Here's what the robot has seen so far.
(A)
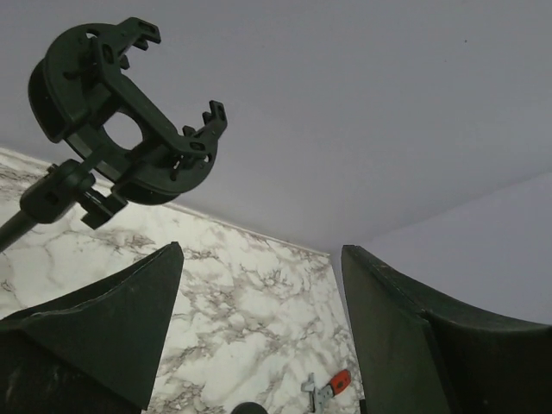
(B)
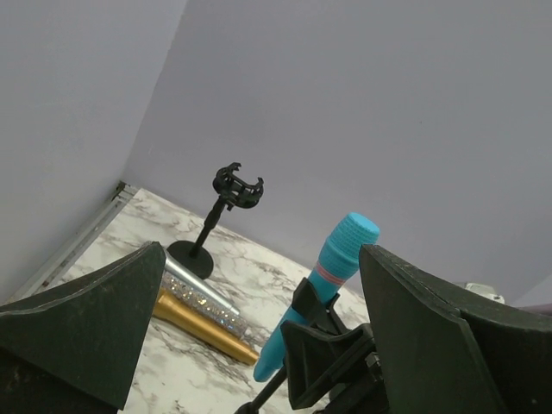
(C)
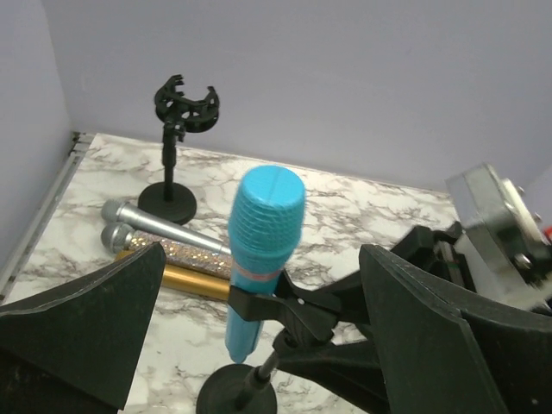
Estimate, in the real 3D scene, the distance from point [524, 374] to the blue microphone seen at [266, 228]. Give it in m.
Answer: 0.140 meters
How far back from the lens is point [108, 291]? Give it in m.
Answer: 0.099 meters
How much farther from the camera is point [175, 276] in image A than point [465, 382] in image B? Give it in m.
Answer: 0.072 meters
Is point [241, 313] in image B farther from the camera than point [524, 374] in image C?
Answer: yes
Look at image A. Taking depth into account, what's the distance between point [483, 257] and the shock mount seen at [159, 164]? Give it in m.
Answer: 0.935 meters
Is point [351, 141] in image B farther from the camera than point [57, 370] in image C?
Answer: yes
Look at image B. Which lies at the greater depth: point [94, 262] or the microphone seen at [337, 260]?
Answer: point [94, 262]
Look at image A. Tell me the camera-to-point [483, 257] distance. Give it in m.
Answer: 0.884 meters
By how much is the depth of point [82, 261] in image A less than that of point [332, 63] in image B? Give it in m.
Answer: 0.309 meters
